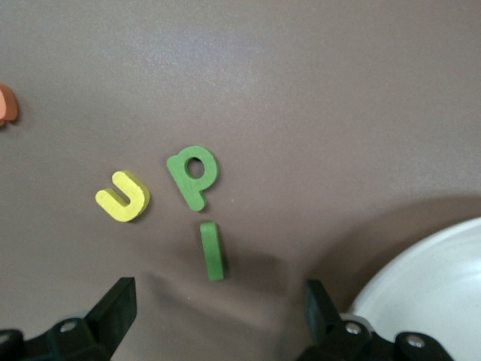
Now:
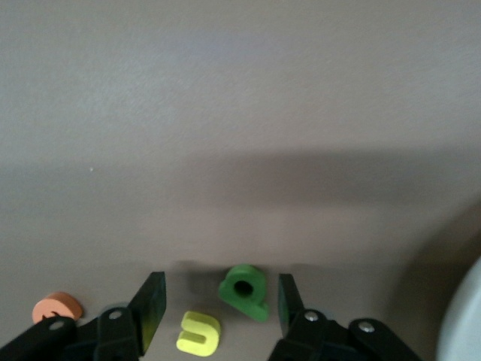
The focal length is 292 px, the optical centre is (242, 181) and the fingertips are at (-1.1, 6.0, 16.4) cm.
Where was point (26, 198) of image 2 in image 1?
out of view
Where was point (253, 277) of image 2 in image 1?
[210, 160]
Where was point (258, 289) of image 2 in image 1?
[208, 175]
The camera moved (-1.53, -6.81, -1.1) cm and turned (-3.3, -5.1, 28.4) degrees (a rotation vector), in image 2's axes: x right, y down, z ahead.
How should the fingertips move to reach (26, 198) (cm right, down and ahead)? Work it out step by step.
Match in image 1: out of view, so can't triangulate
Depth by eye ≈ 17.4 cm
Right of the camera = (x − centre x) × depth / focal length = (26 − 242) × 17.4 / 292 = -12.9 cm
Down from the camera = (y − centre y) × depth / focal length = (198 − 181) × 17.4 / 292 = 1.0 cm
From the fingertips = (right, down, depth) − fingertips = (-12.9, 1.0, 17.4) − (-1.1, 6.0, 16.4) = (-11.8, -5.0, 1.0) cm
Between the fingers? no
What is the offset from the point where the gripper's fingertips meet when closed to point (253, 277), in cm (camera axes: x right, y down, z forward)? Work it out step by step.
Match in image 1: (210, 160)
Lens distortion: small
With the camera's turn undone = (210, 160) rotated by (3.3, 5.1, -28.4) degrees = (225, 155)
Parallax in y = 155 − 277 = -122 px
Pixels from centre = 155 − 181 = -26 px
Depth = (focal length × move down − pixels from centre × move ahead) / parallax = (292 × (-6.81) − (-26) × (-1.1)) / (-122) = (-1988.52 − 28.6) / (-122) = -2017.12 / (-122) = 16.5 cm
Right of the camera = (x − centre x) × depth / focal length = (253 − 242) × 16.5 / 292 = 0.6 cm
Down from the camera = (y − centre y) × depth / focal length = (277 − 181) × 16.5 / 292 = 5.4 cm
From the fingertips = (right, down, depth) − fingertips = (0.6, 5.4, 16.5) − (-1.1, 6.0, 16.4) = (1.7, -0.6, 0.1) cm
Between the fingers? yes
